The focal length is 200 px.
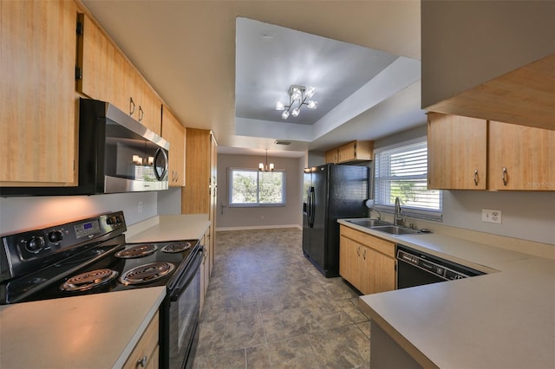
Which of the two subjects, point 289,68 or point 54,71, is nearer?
point 54,71

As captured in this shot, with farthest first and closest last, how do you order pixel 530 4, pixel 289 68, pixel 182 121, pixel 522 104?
pixel 182 121 > pixel 289 68 > pixel 522 104 > pixel 530 4

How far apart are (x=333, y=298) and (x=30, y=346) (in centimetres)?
256

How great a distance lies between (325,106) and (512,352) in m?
2.76

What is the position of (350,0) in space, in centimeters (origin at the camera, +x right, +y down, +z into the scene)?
(31, -79, 86)

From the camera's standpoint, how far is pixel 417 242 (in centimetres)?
178

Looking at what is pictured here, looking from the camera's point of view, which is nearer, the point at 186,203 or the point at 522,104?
the point at 522,104

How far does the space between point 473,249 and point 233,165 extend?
551 centimetres

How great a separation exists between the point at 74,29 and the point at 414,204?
3292mm

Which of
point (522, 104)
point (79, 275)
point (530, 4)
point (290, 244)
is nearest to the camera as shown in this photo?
point (530, 4)

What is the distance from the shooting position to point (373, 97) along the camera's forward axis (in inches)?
79.7

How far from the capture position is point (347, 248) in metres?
2.79

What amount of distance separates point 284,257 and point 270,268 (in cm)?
56

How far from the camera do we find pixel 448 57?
0.69m

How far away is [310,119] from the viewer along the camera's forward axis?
11.0 ft

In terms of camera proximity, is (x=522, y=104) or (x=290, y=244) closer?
(x=522, y=104)

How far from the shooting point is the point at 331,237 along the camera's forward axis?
10.2 feet

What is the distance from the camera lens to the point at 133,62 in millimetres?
1268

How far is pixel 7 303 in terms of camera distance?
2.46 ft

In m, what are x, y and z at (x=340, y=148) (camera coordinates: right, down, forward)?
(1.19, -0.68, 3.80)

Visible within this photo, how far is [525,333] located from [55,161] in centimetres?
173

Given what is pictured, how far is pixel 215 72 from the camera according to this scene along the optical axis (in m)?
1.38

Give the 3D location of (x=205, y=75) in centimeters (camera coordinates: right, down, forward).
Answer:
(-52, -78, 143)
